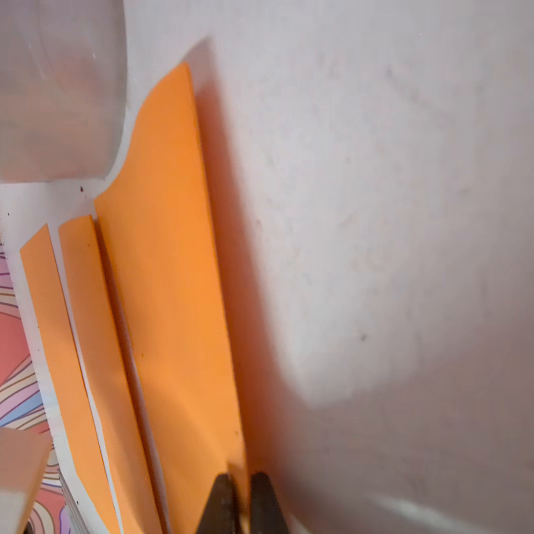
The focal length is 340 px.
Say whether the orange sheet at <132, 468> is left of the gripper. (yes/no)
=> Yes
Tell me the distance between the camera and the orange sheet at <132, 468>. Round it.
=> Around 0.22 metres
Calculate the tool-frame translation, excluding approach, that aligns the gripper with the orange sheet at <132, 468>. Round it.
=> 0.08 metres to the left; 0.10 metres down
